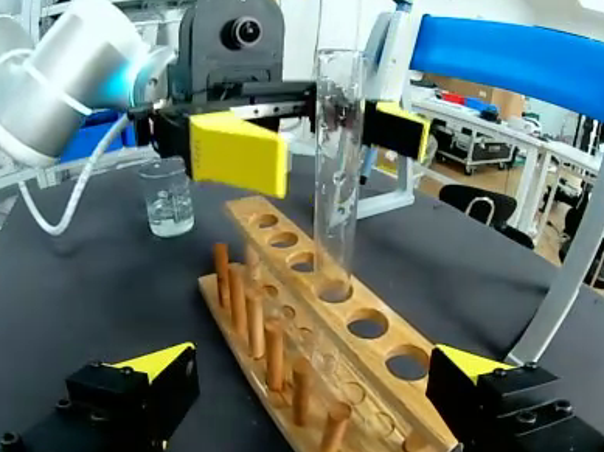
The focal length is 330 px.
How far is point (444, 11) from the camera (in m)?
2.865
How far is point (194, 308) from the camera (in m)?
0.276
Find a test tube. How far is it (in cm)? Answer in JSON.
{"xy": [337, 66], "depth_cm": 11.7}
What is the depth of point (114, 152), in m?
1.426
